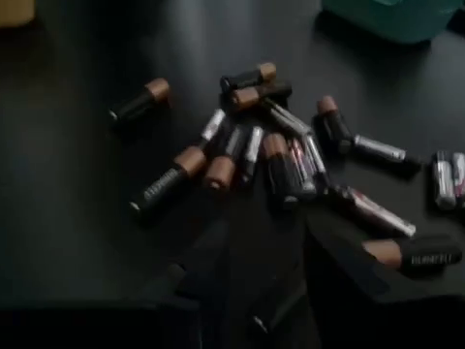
How far off is the batteries located at <288, 159> from the fingertips in each gripper direction? Estimate: 2.1 centimetres right, 0.2 centimetres up and 7.5 centimetres forward.
